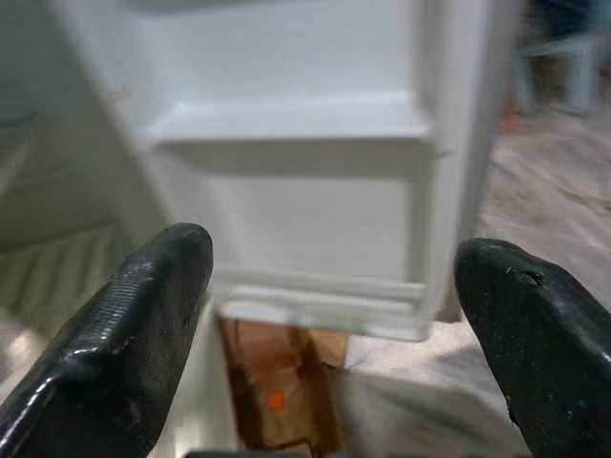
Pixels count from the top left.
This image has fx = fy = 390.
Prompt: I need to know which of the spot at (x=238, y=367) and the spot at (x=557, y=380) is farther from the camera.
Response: That's the spot at (x=238, y=367).

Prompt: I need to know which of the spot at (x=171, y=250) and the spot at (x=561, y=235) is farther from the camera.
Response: That's the spot at (x=561, y=235).

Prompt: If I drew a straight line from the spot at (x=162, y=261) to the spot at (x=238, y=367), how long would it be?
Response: About 791mm apart.

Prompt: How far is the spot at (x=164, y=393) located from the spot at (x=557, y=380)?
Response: Around 70mm, point to point.

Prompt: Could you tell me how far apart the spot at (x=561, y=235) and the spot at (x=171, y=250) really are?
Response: Estimated: 1242mm.

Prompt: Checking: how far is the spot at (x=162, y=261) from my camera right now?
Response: Its depth is about 73mm.

